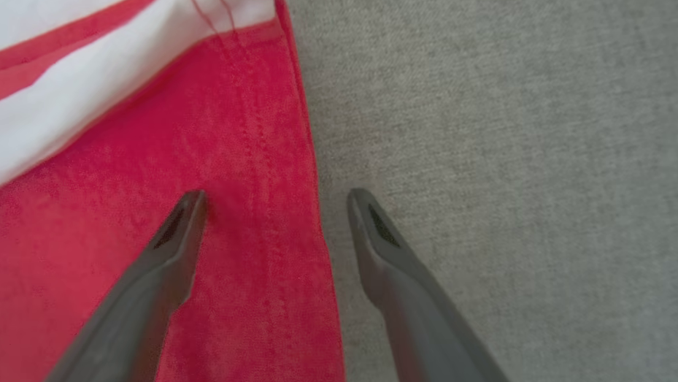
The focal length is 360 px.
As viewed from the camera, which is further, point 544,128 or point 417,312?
point 544,128

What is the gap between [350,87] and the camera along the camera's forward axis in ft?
0.328

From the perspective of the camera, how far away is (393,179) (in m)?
0.102

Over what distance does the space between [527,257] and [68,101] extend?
127 mm

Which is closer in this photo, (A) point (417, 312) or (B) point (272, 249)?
(A) point (417, 312)

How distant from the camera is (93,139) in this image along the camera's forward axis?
0.095 meters

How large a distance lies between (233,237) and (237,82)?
0.142ft

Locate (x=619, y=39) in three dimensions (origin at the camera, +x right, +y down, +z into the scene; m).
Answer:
(0.075, -0.041, 0.101)

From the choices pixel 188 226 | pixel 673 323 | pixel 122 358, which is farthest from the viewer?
pixel 673 323

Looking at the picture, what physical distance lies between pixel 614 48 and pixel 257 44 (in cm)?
9.6

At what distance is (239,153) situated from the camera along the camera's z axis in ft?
0.315

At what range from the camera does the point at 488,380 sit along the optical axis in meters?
0.061

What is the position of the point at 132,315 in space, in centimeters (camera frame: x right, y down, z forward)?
(-3.8, 2.3, 6.4)

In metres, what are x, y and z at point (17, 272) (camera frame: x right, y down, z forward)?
(-0.098, 0.026, 0.098)

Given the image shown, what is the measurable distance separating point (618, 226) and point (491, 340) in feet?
0.147

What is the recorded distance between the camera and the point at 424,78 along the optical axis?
0.100m

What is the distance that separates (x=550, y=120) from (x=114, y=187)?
0.123 meters

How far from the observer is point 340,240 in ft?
0.338

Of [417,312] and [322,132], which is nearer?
[417,312]

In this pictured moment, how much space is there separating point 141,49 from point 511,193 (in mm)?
102

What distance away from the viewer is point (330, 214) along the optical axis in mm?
102

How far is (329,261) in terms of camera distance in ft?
0.334

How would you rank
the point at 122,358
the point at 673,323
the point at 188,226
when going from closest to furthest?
the point at 122,358 < the point at 188,226 < the point at 673,323
